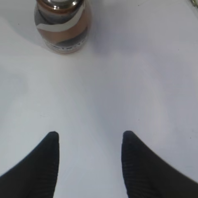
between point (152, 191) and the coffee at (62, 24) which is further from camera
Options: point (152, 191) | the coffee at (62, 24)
the coffee at (62, 24)

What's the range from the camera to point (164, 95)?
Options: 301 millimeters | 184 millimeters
301 millimeters

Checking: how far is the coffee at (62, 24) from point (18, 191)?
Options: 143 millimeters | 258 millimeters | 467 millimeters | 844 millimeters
143 millimeters

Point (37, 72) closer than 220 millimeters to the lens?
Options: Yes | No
No

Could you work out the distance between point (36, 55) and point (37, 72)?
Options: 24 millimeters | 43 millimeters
24 millimeters

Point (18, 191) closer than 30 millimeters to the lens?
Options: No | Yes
No

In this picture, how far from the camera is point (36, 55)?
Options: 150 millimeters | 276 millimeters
276 millimeters

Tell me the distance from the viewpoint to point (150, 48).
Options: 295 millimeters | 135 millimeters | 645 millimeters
295 millimeters

